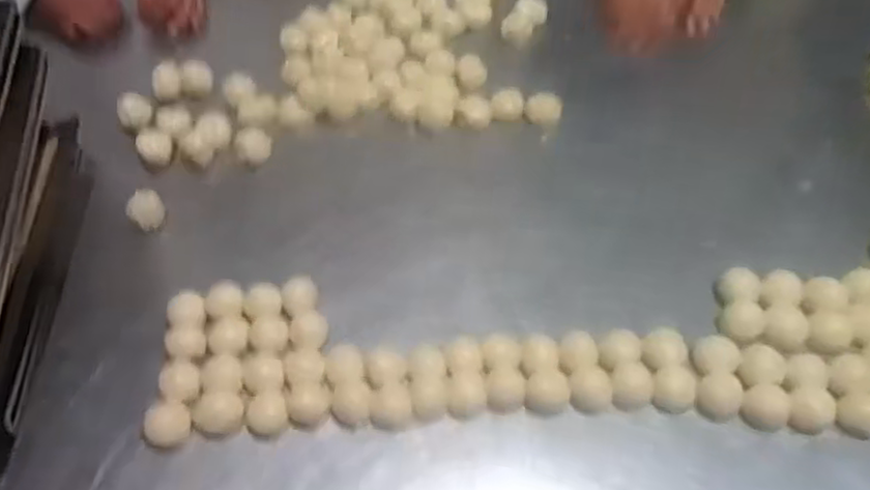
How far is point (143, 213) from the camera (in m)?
0.836
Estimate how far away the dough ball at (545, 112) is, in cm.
91.4
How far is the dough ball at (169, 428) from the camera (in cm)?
71.2
